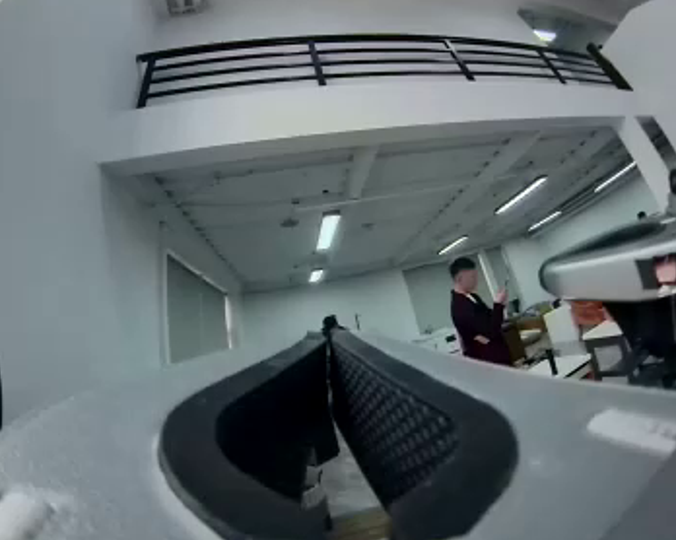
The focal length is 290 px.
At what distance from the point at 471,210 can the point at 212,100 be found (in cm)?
452.8

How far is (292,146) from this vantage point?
1.846m

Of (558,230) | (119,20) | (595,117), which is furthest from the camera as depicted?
(558,230)

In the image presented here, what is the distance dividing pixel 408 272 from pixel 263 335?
335.2cm

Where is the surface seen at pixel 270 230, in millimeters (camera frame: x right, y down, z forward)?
(-890, -510, 3832)

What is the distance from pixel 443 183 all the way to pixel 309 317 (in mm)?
3807

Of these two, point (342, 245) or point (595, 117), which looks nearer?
point (595, 117)

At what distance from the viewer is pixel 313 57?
208.2 cm

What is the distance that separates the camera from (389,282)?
6.465 metres

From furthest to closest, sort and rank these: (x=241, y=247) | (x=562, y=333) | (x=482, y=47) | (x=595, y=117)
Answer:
(x=562, y=333), (x=241, y=247), (x=482, y=47), (x=595, y=117)

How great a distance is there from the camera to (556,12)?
10.265ft

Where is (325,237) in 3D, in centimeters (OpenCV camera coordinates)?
(-15.5, -38.7, 359.6)

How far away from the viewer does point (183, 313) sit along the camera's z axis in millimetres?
3387

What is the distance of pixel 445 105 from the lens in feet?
6.408

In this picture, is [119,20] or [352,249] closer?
[119,20]

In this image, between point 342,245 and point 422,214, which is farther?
point 342,245

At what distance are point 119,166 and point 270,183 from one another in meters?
1.386

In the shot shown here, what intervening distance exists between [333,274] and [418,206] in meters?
2.559

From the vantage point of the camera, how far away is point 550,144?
10.396ft

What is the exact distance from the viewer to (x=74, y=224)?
1.315m

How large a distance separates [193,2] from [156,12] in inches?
17.73

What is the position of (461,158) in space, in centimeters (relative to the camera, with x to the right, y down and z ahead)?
(141.2, -120.5, 300.5)

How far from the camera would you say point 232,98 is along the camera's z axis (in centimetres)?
175.6
